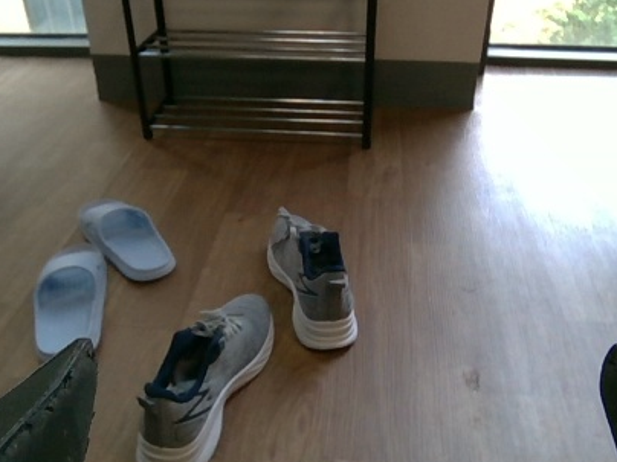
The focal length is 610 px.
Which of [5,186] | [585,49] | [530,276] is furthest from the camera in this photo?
[585,49]

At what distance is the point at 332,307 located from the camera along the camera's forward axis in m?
0.806

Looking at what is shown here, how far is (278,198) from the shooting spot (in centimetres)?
116.8

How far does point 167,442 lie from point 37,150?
905 mm

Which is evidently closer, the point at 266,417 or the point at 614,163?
the point at 266,417

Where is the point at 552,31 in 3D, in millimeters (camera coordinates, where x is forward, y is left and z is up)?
(1970, -791, 651)

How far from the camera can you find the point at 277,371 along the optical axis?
0.807m

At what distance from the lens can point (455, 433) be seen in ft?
2.391

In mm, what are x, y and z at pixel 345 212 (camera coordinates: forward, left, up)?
(1133, -69, 34)

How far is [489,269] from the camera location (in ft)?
3.253

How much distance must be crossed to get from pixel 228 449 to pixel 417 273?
421mm

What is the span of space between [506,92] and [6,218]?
1279 millimetres

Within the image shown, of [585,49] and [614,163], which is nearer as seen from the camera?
[614,163]

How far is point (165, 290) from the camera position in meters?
0.936

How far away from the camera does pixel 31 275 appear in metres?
0.964

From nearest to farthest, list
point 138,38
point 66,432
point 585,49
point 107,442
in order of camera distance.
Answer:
1. point 66,432
2. point 107,442
3. point 138,38
4. point 585,49

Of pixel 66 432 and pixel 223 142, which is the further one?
pixel 223 142

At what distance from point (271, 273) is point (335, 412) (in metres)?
0.286

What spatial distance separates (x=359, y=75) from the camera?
150.9 centimetres

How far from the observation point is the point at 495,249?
3.407 feet

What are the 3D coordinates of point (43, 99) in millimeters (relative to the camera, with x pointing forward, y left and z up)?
(1582, 698, 346)

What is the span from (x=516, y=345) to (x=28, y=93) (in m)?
1.407

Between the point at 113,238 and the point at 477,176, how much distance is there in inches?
28.83
